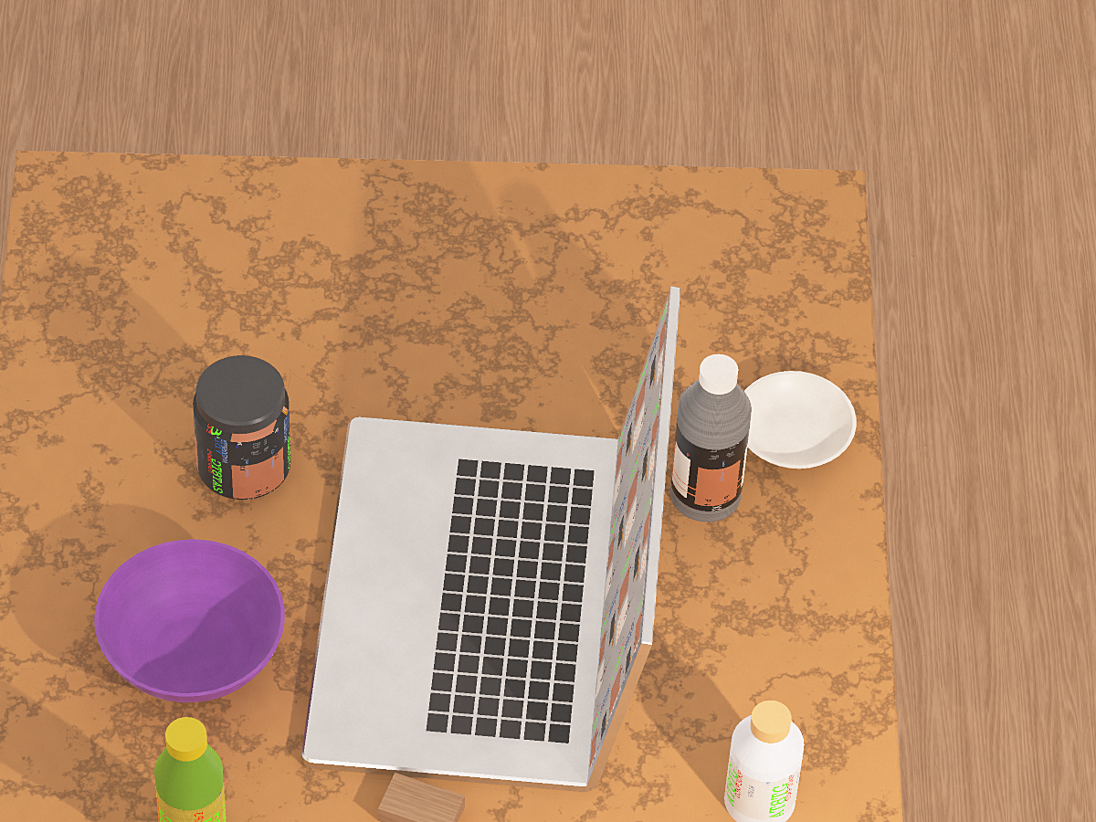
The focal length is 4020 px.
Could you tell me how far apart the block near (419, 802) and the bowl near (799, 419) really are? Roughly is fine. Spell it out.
forty-nine centimetres
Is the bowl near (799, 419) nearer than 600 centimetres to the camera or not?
yes
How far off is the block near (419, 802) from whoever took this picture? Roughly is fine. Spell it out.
three hundred seven centimetres
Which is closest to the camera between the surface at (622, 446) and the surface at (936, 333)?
the surface at (622, 446)
